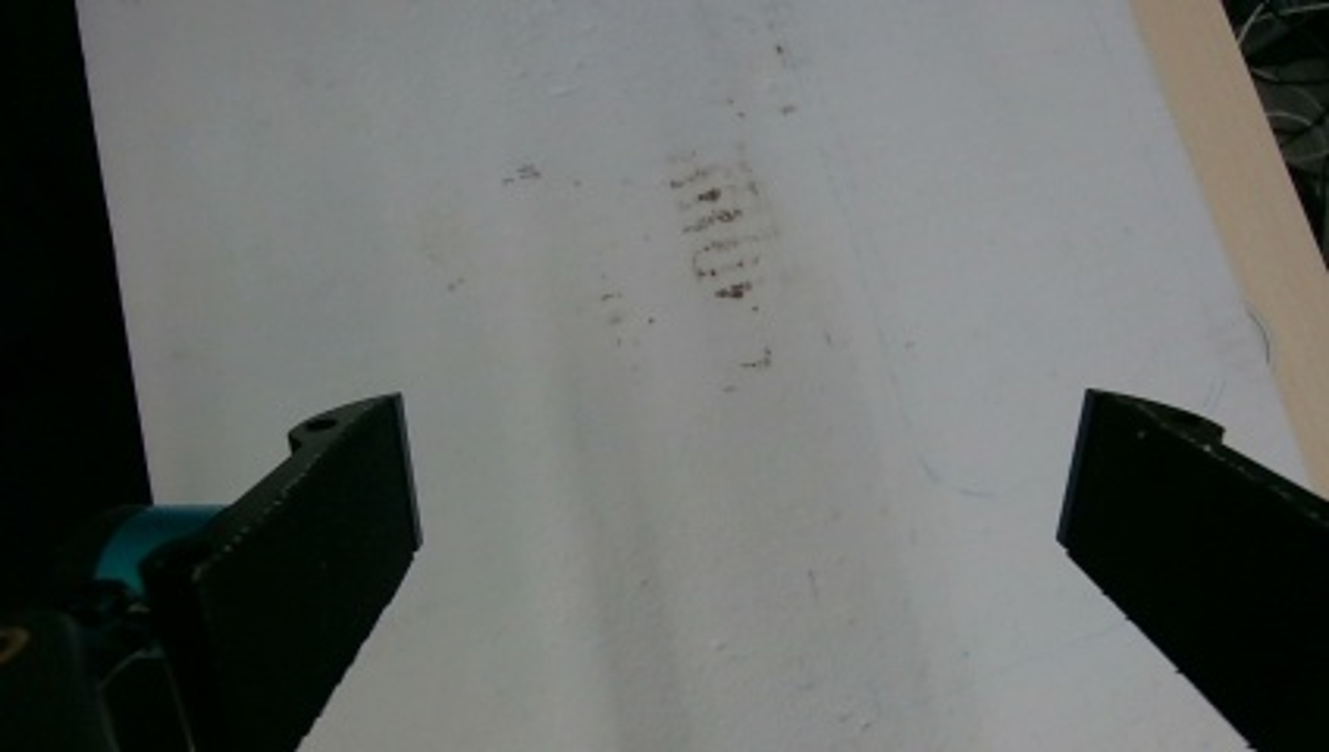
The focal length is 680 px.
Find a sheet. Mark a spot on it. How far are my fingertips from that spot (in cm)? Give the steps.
Where the fingertips would meet: at (717, 415), depth ≈ 11.2 cm
Sheet: at (628, 390), depth ≈ 28.8 cm
Ahead = object depth - fingertip depth = 28.8 - 11.2 = 17.6 cm
Right of the fingertips ≈ -2.4 cm
Down from the fingertips ≈ 0.0 cm
Total distance = √(ahead² + right² + down²) = √(17.6² + (-2.4)² + 0.0²) = 17.8 cm
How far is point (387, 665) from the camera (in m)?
0.256
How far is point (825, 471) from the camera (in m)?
0.296
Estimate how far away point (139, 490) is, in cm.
26.9
